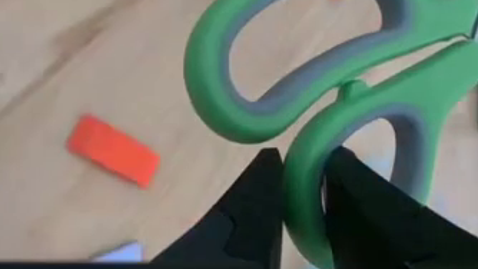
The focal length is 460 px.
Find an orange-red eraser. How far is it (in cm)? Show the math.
Pixel: (98, 142)
Edges: (73, 129), (155, 170)
Size in pixels = √((155 - 73)² + (170 - 129)²) = 92 px
True size ≈ 5.1 cm
Depth = focal length · true size / size in pixels = 460 · 5.1 / 92 = 25.5 cm
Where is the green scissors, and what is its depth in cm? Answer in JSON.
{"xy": [412, 99], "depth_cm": 11.8}
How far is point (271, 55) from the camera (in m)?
0.345
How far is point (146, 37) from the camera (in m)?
0.278
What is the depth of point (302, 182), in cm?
9.7
